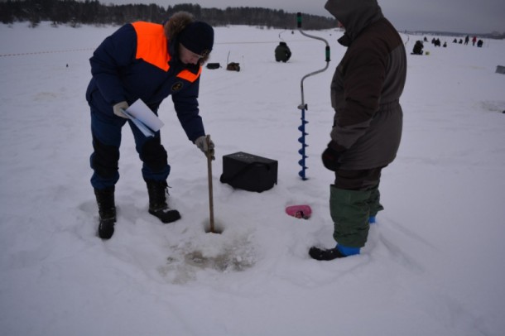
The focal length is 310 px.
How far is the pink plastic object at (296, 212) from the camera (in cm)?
284.2
